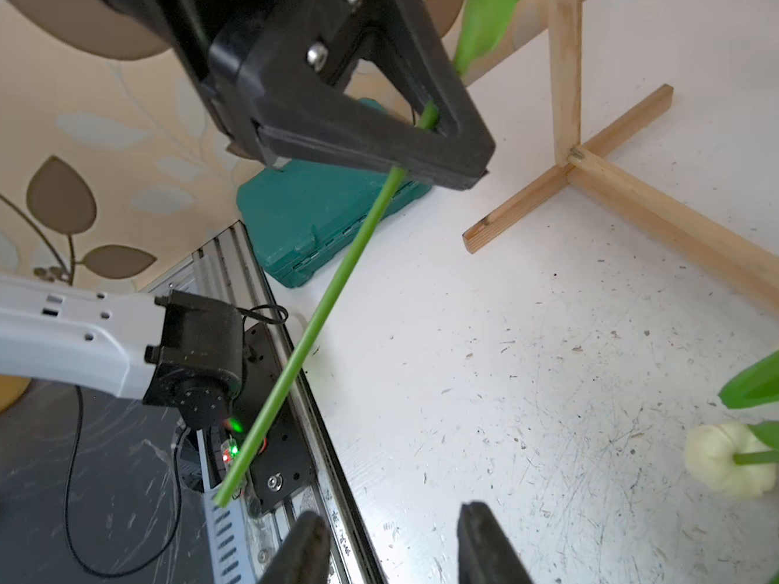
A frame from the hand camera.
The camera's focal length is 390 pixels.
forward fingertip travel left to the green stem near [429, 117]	8.5 centimetres
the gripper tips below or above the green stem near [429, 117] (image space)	below
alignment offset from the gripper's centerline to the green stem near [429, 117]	right by 1.4 centimetres, then up by 8.2 centimetres
